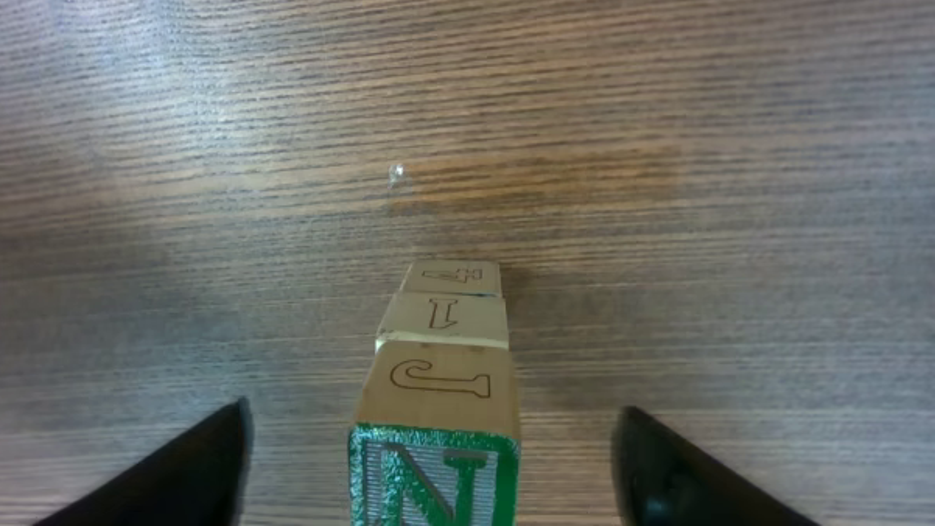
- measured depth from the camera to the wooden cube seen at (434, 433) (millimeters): 85
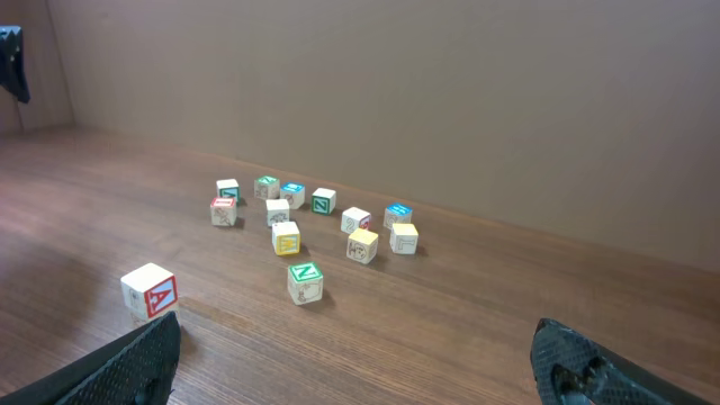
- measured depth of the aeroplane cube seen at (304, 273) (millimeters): 379
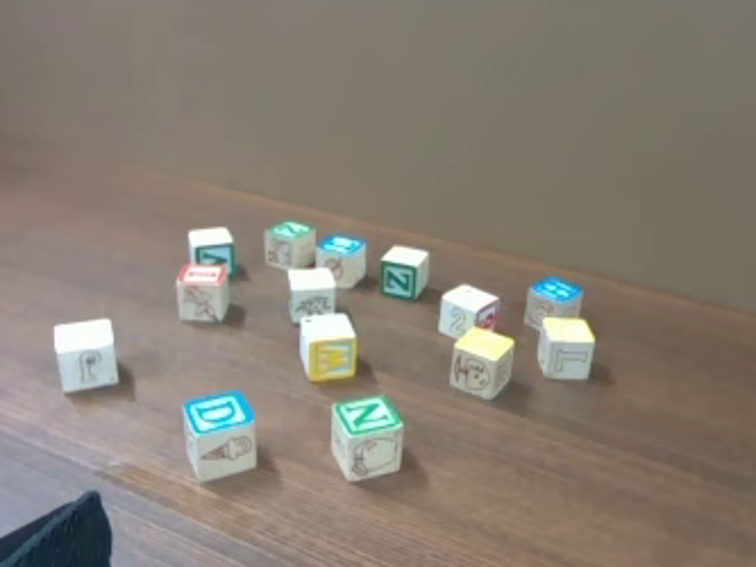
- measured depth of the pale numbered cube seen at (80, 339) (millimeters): 425
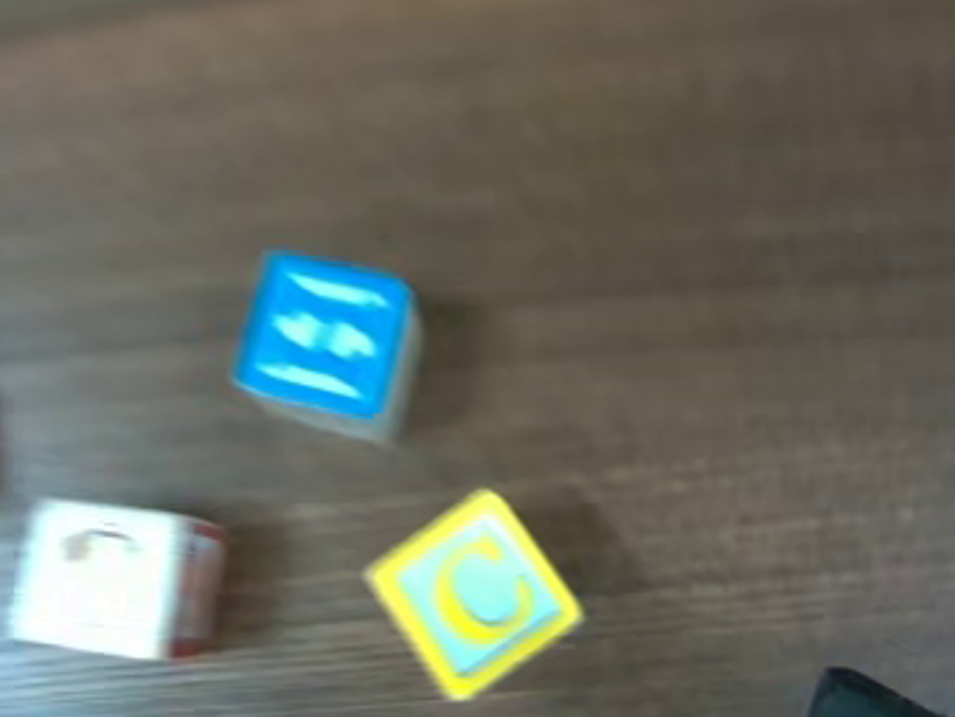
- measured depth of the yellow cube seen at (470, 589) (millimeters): 174
